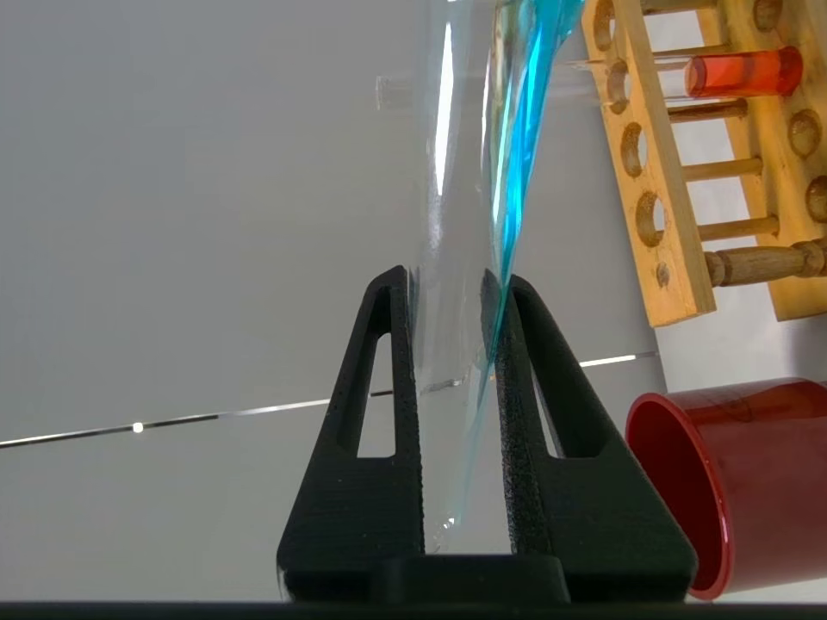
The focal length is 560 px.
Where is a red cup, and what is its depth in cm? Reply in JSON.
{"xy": [790, 482], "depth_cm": 19.7}
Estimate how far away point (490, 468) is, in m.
0.411
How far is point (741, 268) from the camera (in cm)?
21.1
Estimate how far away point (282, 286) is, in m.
0.437
